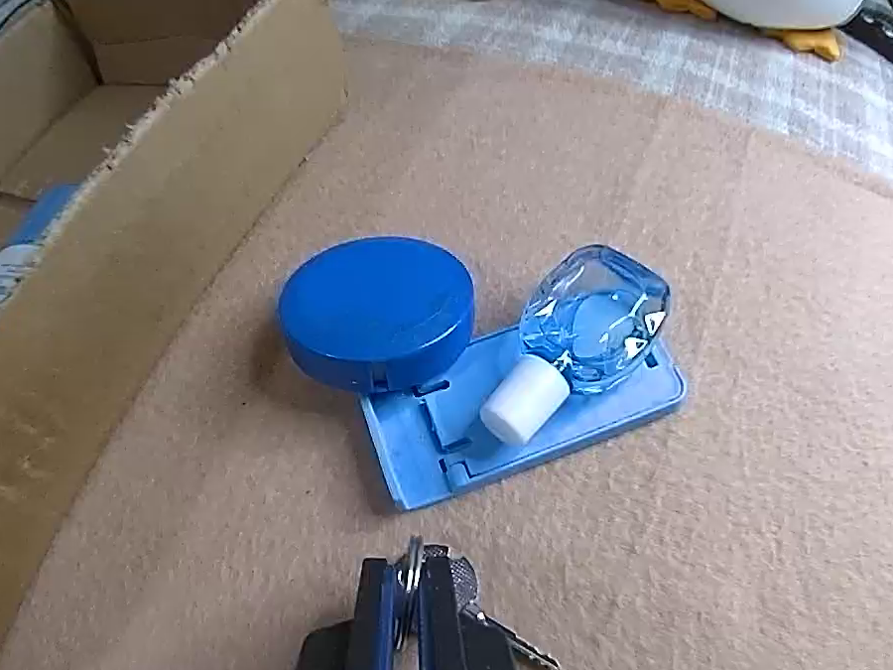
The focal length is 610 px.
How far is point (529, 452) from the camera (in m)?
0.138
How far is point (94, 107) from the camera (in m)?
0.238
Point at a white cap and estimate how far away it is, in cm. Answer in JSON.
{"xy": [531, 393], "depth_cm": 12.9}
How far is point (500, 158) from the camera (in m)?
0.186
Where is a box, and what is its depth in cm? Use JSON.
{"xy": [184, 83], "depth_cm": 12.7}
